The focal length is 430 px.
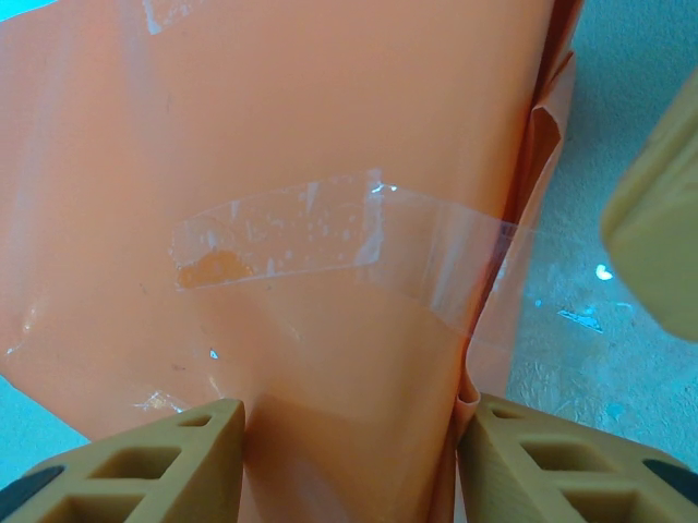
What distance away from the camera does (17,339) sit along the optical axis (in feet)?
0.480

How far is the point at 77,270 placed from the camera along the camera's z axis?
133 millimetres

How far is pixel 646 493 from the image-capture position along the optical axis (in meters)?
0.056

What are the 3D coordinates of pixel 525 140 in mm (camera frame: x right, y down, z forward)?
(33, -22, 77)

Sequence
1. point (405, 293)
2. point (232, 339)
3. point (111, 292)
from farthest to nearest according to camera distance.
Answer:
point (111, 292), point (232, 339), point (405, 293)

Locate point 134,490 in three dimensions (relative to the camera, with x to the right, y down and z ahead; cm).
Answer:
(-2.9, 3.3, 5.9)

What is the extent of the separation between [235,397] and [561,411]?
9.4 cm

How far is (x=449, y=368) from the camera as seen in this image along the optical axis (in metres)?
0.071

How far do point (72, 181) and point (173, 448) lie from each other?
4.36 inches

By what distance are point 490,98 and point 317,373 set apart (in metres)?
0.059

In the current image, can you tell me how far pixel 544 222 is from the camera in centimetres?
13.3

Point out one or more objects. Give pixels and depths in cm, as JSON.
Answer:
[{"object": "paper", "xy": [327, 120], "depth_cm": 8.8}]

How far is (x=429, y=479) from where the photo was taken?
72mm

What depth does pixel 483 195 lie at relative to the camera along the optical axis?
0.073 m

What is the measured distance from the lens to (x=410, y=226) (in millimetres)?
75

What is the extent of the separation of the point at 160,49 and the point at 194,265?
6.7 centimetres

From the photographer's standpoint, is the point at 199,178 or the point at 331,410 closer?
the point at 331,410

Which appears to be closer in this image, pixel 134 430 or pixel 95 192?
pixel 134 430
